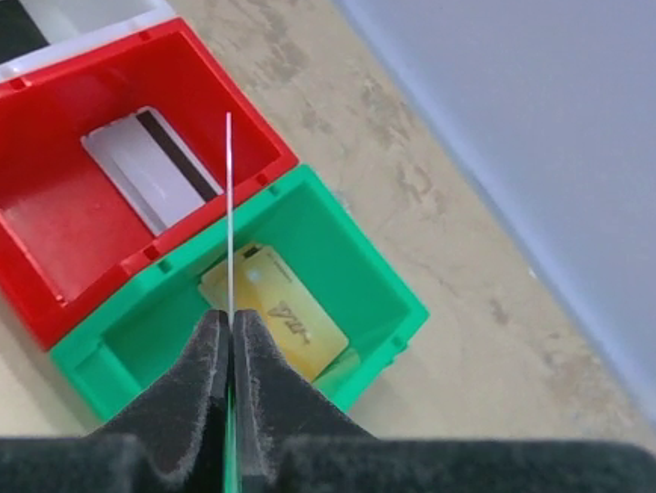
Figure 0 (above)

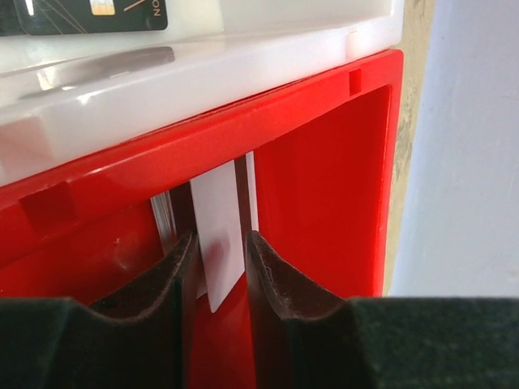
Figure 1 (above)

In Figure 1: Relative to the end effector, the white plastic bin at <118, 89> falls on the left.
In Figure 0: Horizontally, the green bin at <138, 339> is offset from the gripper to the left.
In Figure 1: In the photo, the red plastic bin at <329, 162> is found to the right of the gripper.
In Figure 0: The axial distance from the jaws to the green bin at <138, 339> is 121 millimetres.
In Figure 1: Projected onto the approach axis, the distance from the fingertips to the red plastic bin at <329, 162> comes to 27 millimetres.
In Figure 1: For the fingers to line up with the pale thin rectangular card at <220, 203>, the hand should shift 1 millimetre to the left.
